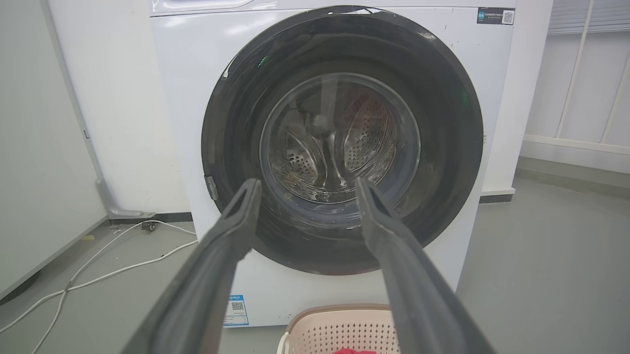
- The door seen at [443, 148] or the surface at [102, 77]: which one is farther away from the camera?
- the surface at [102, 77]
- Give me the depth of the surface at [104, 169].
- 105.8 centimeters
- Depth of the surface at [480, 82] from the viewer?
- 42.5 centimeters
- From the camera, how far is the surface at [270, 213]?
- 48.3 centimeters
- Please estimate how far the door seen at [443, 148] lies from the surface at [104, 169].
- 132.5 centimeters
- Checking: how far is the surface at [487, 82] from my camera right now?
- 42.5 centimeters
- Give the depth of the surface at [340, 158] relative to the camera.
- 50.9 centimeters
- distance camera the surface at [300, 128]
- 47.7 centimeters
